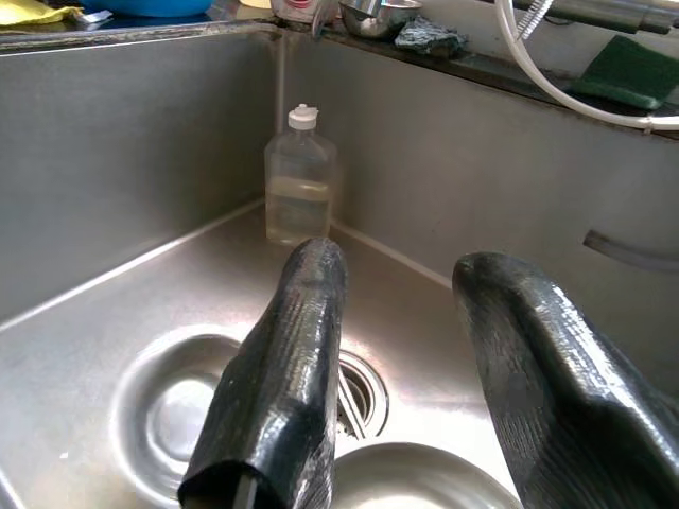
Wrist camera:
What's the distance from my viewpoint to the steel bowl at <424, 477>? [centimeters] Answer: 30.0 centimeters.
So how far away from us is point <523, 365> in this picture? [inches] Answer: 2.6 inches.
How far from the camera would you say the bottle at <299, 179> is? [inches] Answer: 19.1 inches.
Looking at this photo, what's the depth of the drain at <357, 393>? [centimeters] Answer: 38.3 centimeters.
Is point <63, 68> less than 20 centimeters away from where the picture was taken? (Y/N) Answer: N.
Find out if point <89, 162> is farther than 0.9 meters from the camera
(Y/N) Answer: N.
